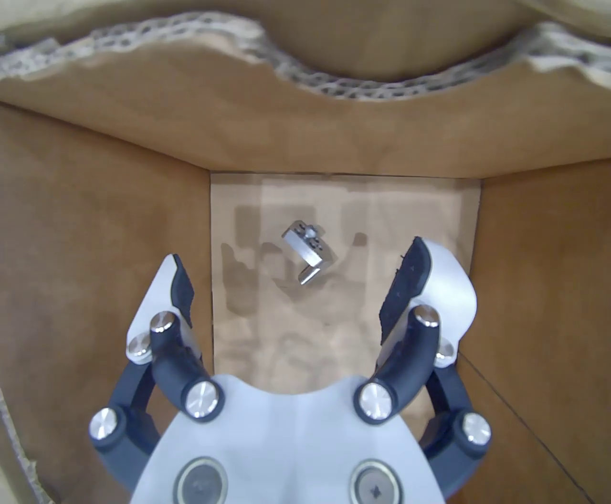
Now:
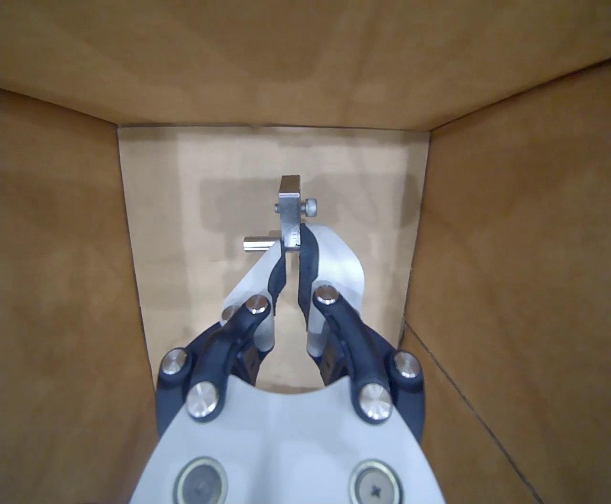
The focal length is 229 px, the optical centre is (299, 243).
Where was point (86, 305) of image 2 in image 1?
hidden
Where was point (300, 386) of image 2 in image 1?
hidden
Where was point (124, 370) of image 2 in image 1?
hidden
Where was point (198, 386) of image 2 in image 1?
on the gripper
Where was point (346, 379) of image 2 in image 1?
on the gripper
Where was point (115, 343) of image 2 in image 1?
hidden
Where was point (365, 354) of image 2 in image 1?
on the gripper
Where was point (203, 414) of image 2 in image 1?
on the gripper
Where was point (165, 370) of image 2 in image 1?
on the gripper
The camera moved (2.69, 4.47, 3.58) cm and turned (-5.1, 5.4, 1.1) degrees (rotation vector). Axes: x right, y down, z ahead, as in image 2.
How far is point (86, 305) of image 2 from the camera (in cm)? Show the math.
In image 1: hidden, so can't triangulate
Depth by eye: about 13.5 cm
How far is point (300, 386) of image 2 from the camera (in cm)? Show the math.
In image 1: hidden, so can't triangulate
Depth by eye: about 20.0 cm
